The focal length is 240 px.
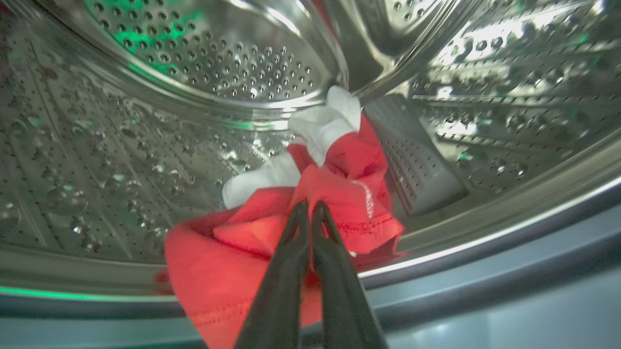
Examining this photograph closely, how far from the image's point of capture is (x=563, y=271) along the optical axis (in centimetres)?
9.8

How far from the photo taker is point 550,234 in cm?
10.2

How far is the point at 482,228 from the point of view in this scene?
4.67 inches

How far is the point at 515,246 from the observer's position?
10.9cm

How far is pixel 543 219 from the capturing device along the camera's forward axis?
0.338 feet

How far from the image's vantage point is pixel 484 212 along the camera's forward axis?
0.12 m

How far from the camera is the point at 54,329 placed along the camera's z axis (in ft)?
0.32

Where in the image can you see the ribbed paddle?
(417, 165)
